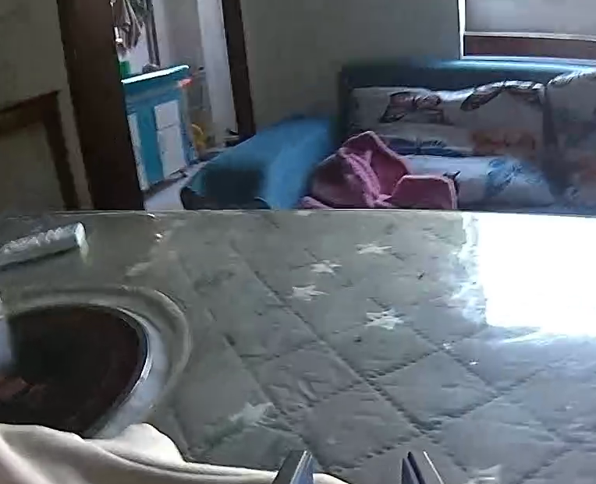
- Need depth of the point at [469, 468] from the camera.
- 23.0 cm.
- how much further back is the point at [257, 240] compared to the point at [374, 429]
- 26.0 cm.
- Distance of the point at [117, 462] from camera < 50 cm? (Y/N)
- Y.
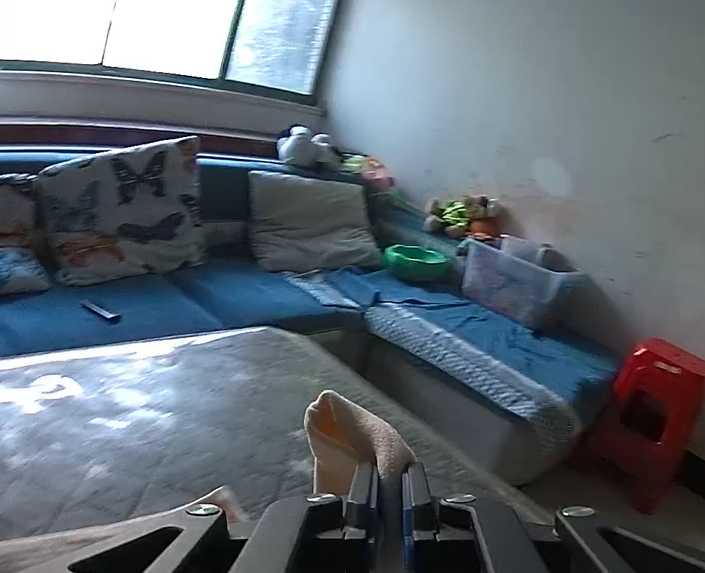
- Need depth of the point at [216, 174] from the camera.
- 216.4 cm.
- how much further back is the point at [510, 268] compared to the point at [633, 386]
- 44.5 cm.
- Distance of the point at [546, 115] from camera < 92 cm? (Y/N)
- N.
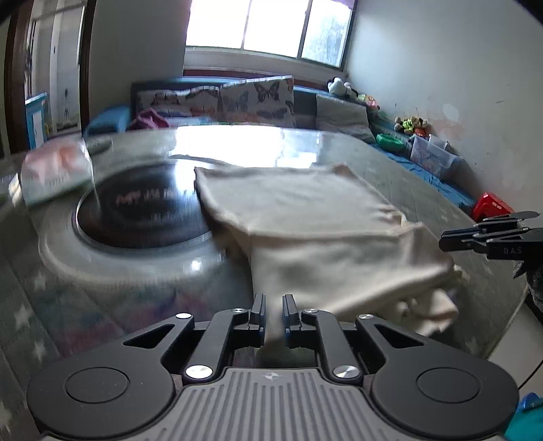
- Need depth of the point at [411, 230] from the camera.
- 28.6 cm.
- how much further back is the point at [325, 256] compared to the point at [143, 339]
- 16.1 cm.
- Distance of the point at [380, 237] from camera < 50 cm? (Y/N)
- Y.
